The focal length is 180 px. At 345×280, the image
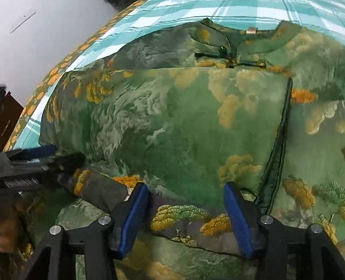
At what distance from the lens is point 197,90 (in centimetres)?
13.0

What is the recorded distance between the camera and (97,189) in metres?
0.135

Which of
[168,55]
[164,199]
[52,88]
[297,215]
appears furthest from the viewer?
[52,88]

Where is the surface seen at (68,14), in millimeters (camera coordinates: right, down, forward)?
(-1209, -1392, 1349)

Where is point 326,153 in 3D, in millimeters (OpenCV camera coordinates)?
(108, 10, 89)

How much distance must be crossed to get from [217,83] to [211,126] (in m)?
0.035

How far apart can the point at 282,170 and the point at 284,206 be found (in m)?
0.023

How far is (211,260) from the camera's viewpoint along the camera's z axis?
84mm

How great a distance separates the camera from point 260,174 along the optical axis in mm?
98

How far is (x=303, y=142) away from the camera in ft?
0.330

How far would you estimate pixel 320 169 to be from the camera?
0.283ft

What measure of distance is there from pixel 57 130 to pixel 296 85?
0.963 ft

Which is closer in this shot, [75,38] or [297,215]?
[297,215]

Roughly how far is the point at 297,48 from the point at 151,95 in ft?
0.593

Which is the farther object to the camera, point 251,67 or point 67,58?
point 67,58

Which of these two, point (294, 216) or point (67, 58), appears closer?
point (294, 216)

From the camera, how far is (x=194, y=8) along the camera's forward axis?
384 mm

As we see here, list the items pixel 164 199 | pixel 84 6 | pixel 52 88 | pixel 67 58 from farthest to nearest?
pixel 84 6 > pixel 67 58 > pixel 52 88 > pixel 164 199

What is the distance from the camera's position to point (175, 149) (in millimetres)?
126

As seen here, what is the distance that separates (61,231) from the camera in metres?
0.063

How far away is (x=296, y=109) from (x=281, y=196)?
0.073 m

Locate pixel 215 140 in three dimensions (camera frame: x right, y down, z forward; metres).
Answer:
(0.028, 0.000, 0.115)

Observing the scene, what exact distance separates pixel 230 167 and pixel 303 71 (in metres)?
0.131
